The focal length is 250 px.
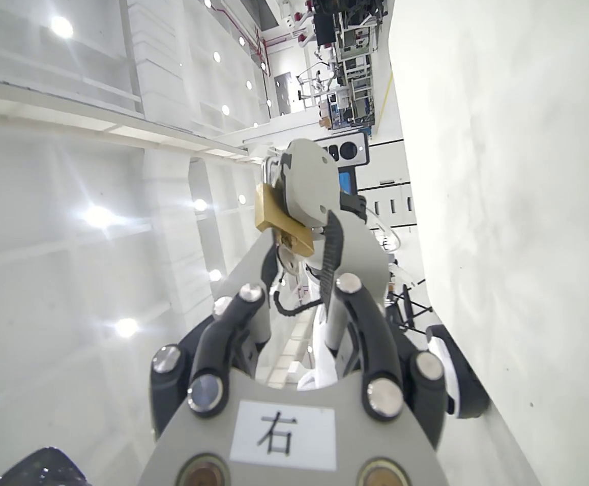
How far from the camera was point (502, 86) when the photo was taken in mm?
168

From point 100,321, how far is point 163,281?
102.8 centimetres

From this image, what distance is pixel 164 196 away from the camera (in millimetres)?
3758

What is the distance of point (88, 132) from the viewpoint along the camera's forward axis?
2.723 metres

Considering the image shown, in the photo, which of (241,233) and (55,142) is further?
(241,233)

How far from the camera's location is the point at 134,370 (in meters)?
3.137

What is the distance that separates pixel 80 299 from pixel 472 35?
3.645 m

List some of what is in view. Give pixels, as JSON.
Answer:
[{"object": "silvery key", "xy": [290, 261]}]

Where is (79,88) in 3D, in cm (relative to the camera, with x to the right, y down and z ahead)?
(-272.5, -194.8, 266.0)

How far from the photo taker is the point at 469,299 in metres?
0.321

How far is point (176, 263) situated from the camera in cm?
394.1

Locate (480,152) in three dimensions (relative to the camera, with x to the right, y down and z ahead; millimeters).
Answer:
(178, -86, 222)

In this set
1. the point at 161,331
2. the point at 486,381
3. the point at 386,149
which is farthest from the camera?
the point at 161,331

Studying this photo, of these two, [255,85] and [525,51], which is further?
[255,85]

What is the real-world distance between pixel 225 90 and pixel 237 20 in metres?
1.925

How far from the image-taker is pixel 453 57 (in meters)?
0.228

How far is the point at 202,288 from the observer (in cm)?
443.1

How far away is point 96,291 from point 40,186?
1.325 metres
